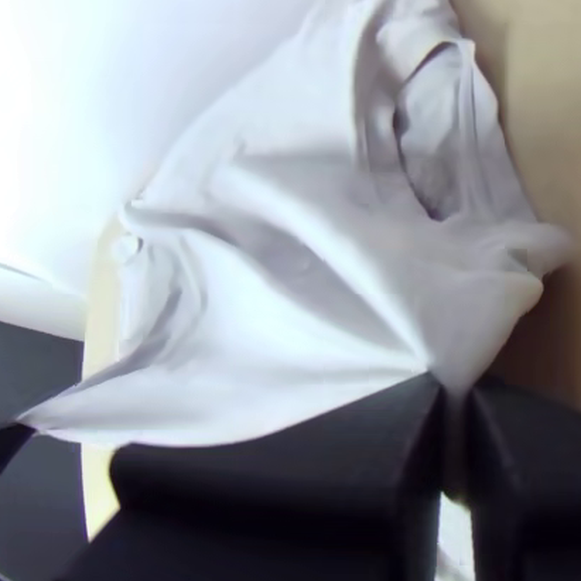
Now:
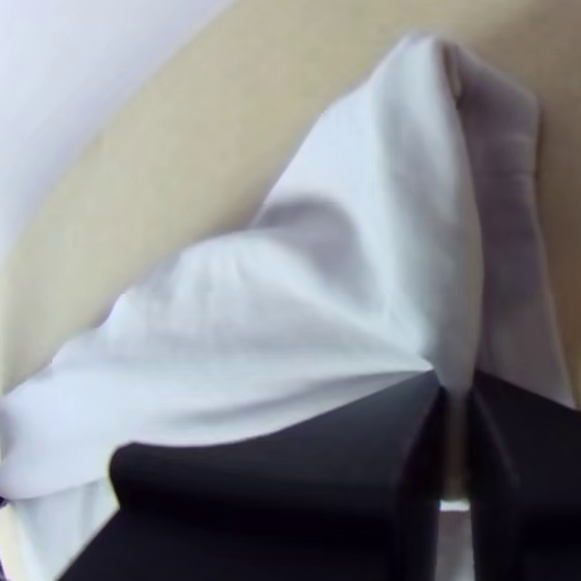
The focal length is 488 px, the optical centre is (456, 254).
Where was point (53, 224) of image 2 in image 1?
[233, 112]
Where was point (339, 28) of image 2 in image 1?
out of view
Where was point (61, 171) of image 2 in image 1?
[241, 79]
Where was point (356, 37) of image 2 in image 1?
out of view
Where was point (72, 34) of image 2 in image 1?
out of view
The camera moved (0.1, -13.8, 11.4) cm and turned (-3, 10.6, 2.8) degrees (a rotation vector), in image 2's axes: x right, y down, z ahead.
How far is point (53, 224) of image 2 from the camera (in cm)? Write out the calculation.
Match in image 1: (233, 112)
Lens distortion: too large to triangulate
Estimated depth: about 29.6 cm
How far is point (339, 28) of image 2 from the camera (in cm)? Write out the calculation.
Match in image 1: out of view, so can't triangulate
Estimated depth: about 18.2 cm
